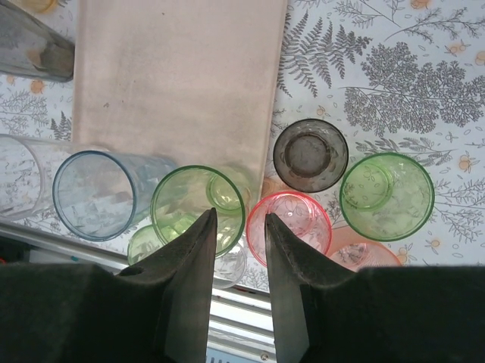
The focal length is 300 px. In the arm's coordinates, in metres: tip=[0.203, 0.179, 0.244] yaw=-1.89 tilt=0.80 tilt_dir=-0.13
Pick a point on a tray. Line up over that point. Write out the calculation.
Tray: pixel (178, 83)
Going straight down, the gripper lands at: (278, 180)
Gap right in the image ≈ -0.130 m
Gap up in the image ≈ 0.125 m
Image right, in the arm's axes = (cos(yaw), sin(yaw)) = (cos(-1.89), sin(-1.89)) = (-0.314, -0.949)
Image up, in the arm's axes = (-sin(yaw), cos(yaw)) = (0.949, -0.314)
Move = gap right × image right + gap up × image up = -0.130 × (-0.314, -0.949) + 0.125 × (0.949, -0.314) = (0.159, 0.084) m
Goal = tip + move = (0.203, 0.179) + (0.159, 0.084) = (0.362, 0.263) m
Distance to move = √(0.159² + 0.084²) = 0.180 m
Lined up to begin with (within 0.02 m)? 0.180 ≥ 0.02, so no
